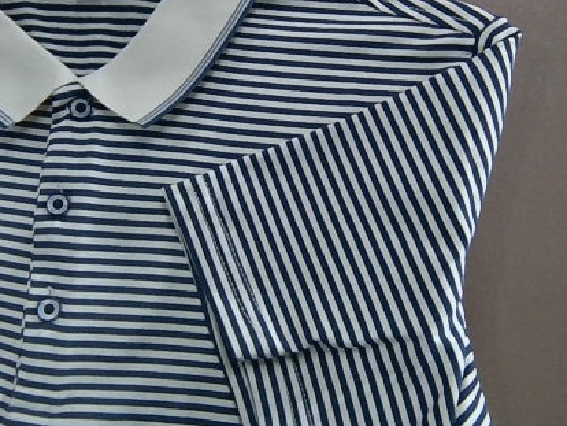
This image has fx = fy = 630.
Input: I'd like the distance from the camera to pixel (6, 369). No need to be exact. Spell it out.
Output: Thirty centimetres
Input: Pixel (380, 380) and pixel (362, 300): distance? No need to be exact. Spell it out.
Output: Three centimetres
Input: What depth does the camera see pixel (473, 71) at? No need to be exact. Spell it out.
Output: Twenty-nine centimetres
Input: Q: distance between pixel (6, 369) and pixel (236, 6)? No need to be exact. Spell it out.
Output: Twenty-one centimetres
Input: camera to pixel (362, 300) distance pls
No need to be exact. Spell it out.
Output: Twenty-nine centimetres
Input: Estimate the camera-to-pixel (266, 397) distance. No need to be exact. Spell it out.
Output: Twenty-nine centimetres
